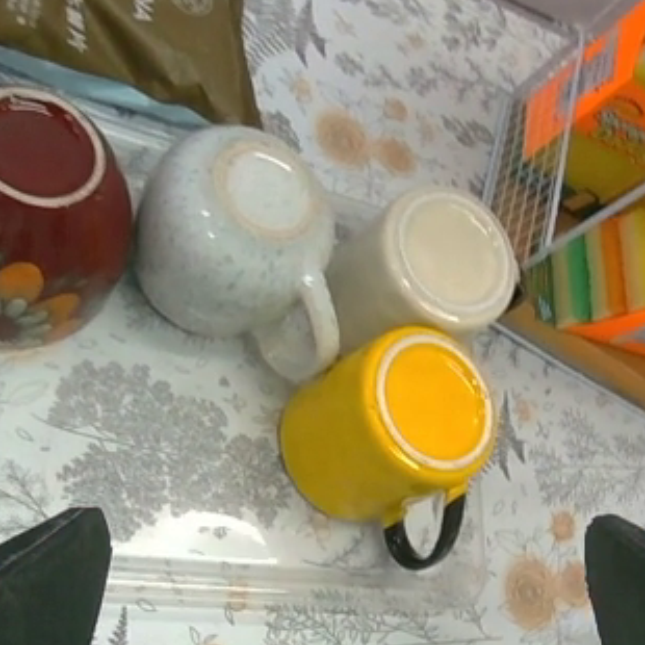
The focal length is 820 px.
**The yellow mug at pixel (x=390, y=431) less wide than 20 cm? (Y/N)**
Y

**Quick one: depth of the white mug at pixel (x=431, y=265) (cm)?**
42 cm

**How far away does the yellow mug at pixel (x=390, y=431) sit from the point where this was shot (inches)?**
15 in

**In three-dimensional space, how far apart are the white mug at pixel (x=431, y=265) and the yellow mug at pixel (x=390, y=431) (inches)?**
4 in

